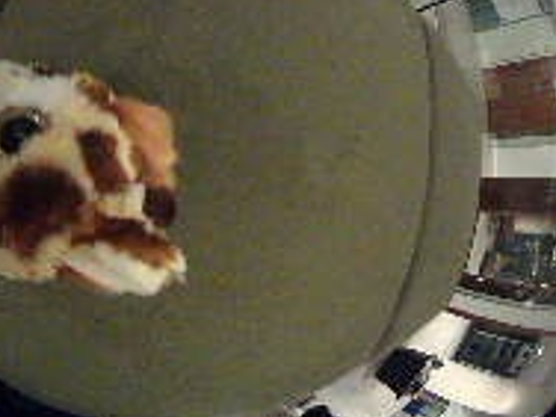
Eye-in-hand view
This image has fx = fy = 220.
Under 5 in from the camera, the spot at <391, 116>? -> No.
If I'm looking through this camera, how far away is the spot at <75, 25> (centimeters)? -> 6.8 cm.
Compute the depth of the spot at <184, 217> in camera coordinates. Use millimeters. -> 137 mm.
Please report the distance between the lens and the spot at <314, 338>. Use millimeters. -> 244 mm.
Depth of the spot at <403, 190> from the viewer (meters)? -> 0.290 m.
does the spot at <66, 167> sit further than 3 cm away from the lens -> Yes.
